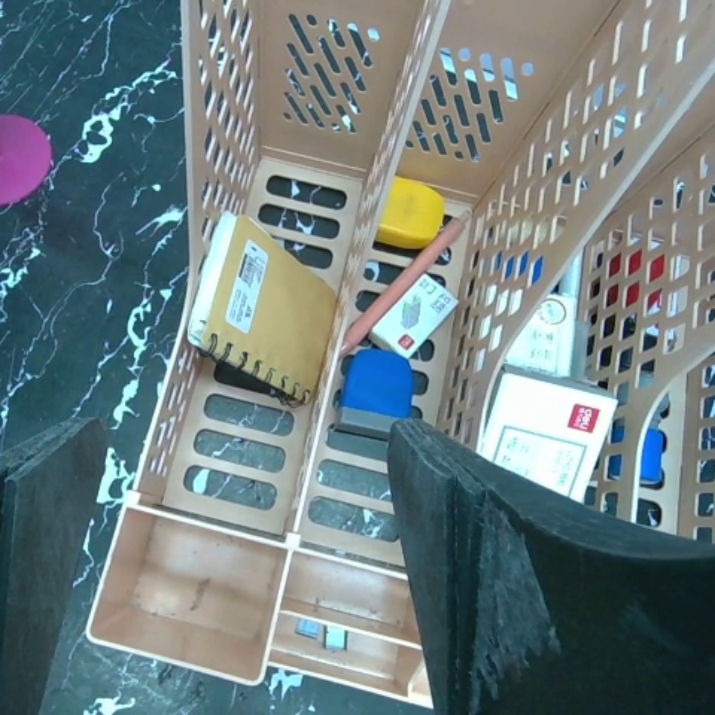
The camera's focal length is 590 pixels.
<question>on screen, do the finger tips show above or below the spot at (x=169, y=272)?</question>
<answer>below</answer>
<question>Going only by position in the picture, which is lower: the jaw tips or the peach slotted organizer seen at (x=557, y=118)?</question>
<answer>the jaw tips</answer>
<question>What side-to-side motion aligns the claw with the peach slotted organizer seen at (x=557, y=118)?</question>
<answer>right: 15.3 centimeters</answer>
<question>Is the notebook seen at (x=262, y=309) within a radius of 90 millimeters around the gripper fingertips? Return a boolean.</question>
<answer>false</answer>
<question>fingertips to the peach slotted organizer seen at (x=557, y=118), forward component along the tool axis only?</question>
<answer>roughly 19.2 centimeters</answer>
